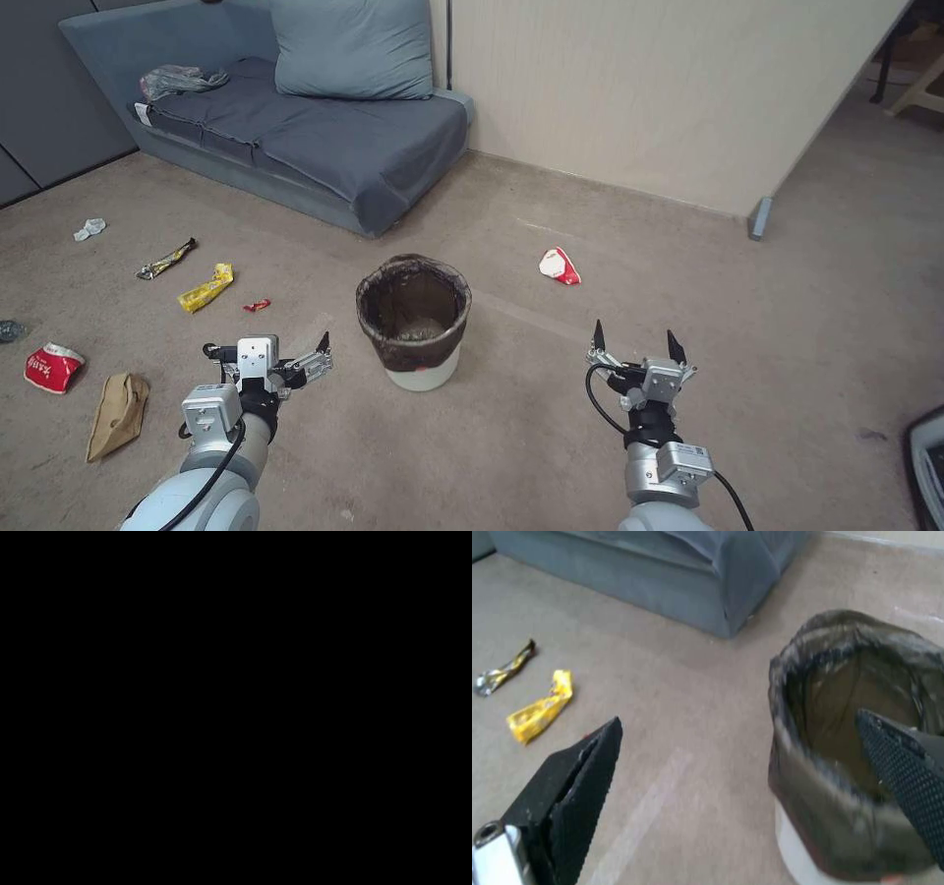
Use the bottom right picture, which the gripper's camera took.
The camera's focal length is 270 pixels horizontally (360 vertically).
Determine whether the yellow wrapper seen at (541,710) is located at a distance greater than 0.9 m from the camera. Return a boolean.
false
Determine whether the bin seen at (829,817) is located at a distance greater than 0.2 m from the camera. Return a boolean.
true
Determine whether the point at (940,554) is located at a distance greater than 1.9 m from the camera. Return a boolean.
false
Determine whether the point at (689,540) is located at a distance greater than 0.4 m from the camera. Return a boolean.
true
